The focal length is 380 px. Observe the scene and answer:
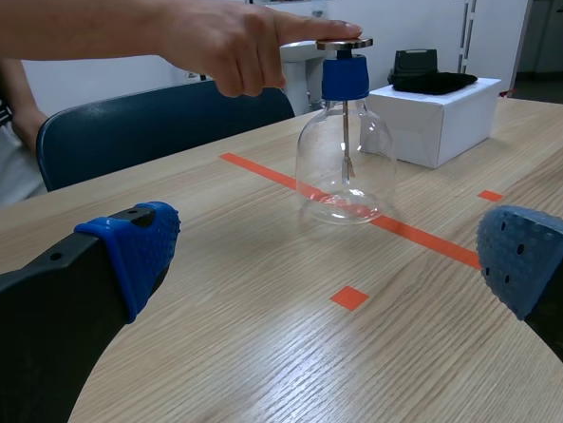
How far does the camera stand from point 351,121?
315 millimetres

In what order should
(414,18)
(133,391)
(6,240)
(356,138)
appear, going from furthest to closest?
(414,18) → (6,240) → (356,138) → (133,391)

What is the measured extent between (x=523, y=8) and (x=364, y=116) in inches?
123.81

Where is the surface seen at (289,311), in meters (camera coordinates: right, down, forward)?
(0.005, 0.071, 0.264)

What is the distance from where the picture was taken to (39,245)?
373 millimetres

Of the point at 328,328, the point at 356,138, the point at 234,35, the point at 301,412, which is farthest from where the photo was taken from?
the point at 356,138

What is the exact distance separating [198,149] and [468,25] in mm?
2761

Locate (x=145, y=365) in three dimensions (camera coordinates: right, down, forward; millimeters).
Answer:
(-86, 97, 234)

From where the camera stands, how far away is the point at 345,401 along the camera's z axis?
7.89 inches

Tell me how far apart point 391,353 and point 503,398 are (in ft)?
0.204

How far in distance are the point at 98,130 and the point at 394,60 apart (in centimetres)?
226.6

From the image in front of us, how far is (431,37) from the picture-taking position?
8.529ft

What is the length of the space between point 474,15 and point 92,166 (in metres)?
2.901

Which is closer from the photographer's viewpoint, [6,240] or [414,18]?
[6,240]

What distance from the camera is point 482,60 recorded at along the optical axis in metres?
2.738

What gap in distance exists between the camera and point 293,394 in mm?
207

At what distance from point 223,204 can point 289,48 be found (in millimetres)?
2074

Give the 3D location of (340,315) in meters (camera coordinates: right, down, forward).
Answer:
(0.041, 0.072, 0.256)

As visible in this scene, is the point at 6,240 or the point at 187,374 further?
the point at 6,240

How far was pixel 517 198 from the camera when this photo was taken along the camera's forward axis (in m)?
0.366

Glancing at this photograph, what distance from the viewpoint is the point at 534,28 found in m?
3.396

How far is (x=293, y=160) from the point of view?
0.501 metres

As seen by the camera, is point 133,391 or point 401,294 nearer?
point 133,391
